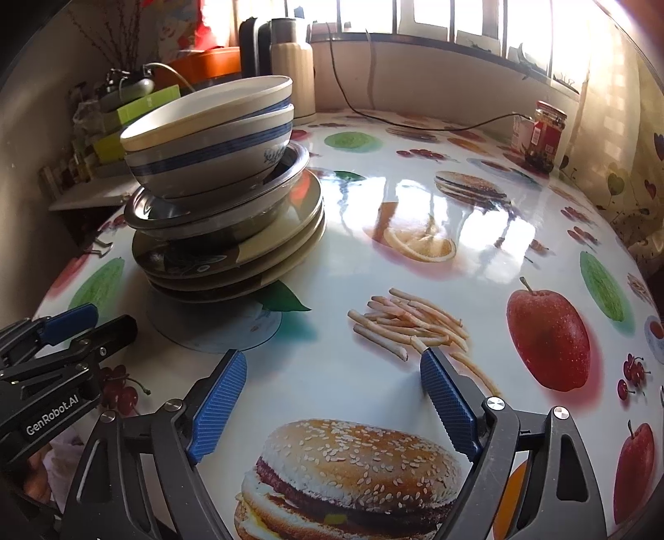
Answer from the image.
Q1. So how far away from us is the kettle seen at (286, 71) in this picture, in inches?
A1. roughly 13.2 in

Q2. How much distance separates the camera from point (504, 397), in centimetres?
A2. roughly 10.0 cm

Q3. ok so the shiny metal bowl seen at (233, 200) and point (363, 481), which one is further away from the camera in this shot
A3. the shiny metal bowl seen at (233, 200)

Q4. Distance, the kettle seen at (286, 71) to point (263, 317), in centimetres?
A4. roughly 44.4 cm

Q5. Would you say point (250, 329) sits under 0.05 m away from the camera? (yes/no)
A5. no

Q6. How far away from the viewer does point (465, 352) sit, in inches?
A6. roughly 4.7 in

